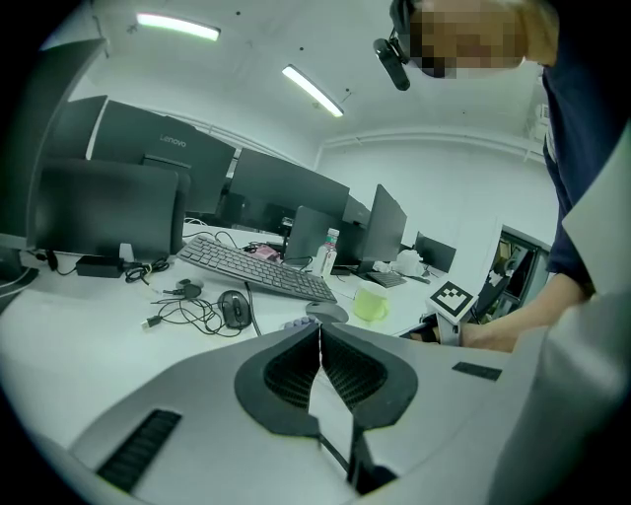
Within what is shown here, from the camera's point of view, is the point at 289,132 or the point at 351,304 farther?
the point at 289,132

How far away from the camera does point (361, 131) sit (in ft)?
8.12

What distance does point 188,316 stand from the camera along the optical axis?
0.20m

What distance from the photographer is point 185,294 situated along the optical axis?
0.23 meters

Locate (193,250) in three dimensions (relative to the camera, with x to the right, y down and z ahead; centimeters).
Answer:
(-27.3, -0.3, 27.4)

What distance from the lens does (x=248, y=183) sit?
24.32 inches

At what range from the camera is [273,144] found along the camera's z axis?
262.2 cm

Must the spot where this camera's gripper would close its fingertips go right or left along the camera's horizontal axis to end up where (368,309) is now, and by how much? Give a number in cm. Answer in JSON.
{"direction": "right", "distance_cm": 13.2}

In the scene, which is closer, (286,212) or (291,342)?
(291,342)

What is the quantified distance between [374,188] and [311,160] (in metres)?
1.76

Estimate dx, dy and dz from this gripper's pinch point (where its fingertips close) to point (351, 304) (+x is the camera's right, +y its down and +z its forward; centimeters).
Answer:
(10.3, 11.8, 34.7)

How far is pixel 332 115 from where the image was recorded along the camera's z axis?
8.226 feet

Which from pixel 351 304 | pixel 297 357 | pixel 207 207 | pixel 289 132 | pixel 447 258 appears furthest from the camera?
pixel 289 132

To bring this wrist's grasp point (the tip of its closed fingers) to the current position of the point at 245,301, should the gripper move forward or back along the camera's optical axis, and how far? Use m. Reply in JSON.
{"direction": "forward", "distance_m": 0.165}

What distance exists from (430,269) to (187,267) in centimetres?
253.8

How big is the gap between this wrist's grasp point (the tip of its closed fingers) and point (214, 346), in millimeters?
201

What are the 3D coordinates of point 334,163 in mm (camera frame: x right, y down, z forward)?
(420, -2087, 3198)

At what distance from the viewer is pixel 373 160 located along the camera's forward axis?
2575 millimetres

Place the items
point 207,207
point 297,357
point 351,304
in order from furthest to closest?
point 207,207, point 351,304, point 297,357

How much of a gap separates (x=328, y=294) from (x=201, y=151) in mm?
702

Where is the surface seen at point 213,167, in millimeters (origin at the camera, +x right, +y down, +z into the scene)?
(-431, -352, 497)

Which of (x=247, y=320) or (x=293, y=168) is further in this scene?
(x=293, y=168)

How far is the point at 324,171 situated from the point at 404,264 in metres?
3.11

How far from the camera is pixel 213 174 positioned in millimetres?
513

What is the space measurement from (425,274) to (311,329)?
6.552 feet

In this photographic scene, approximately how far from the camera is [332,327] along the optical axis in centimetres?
9.7

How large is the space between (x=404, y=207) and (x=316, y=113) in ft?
8.76
